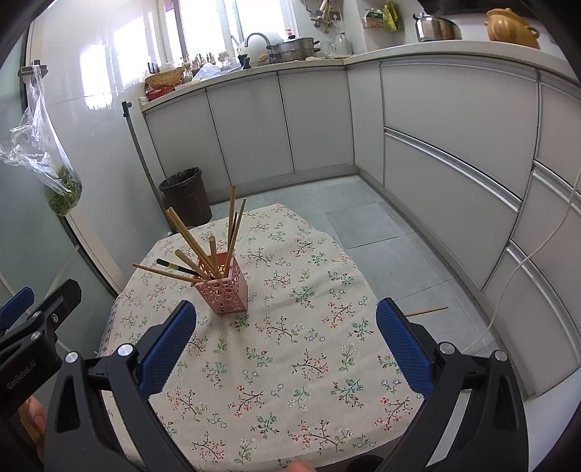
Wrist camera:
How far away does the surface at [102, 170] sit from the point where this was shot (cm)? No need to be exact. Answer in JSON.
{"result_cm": 63}
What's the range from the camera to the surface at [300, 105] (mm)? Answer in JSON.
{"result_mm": 1108}
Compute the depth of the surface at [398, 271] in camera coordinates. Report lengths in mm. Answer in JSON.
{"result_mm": 743}
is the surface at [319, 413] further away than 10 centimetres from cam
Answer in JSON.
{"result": true}
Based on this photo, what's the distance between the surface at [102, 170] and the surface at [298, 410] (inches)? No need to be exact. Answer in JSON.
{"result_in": 39}
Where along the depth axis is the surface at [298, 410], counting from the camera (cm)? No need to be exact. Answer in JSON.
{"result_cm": 25}
